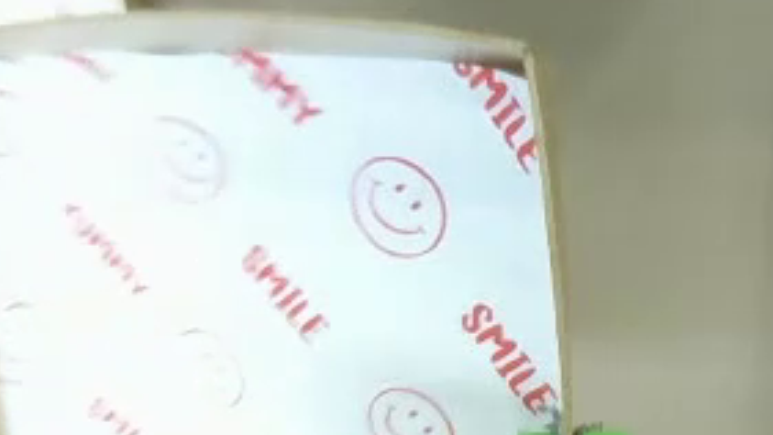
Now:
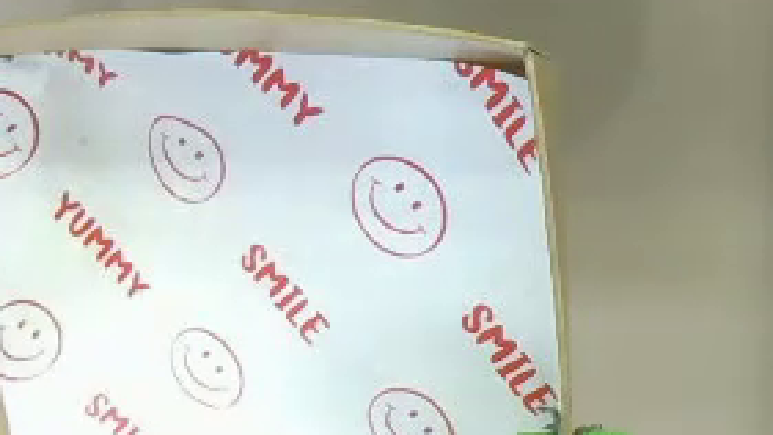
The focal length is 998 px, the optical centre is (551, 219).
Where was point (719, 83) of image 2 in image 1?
out of view
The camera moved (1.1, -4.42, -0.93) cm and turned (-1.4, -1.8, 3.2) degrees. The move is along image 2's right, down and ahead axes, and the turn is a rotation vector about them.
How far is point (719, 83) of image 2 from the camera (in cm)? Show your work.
Same point in image 1: out of view, so can't triangulate
Depth by eye ≈ 33.2 cm
